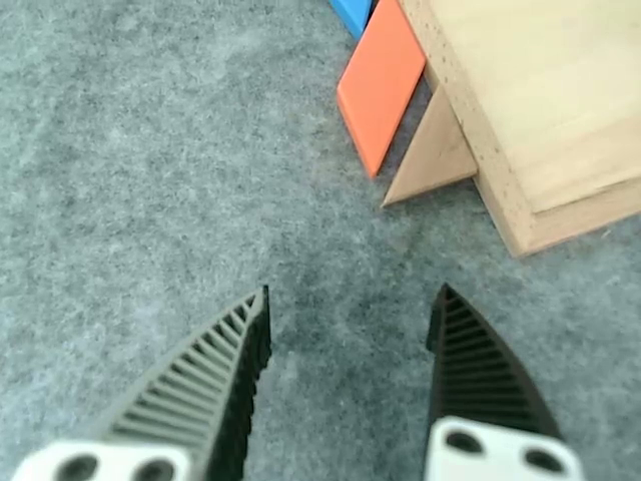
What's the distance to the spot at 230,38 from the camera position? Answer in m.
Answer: 0.160 m
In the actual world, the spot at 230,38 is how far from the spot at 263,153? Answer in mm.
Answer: 45 mm
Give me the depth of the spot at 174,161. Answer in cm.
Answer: 14.7 cm
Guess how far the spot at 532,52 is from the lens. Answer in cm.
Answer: 14.8 cm
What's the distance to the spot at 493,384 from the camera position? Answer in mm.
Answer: 89 mm
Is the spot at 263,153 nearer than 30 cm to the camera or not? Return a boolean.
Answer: true
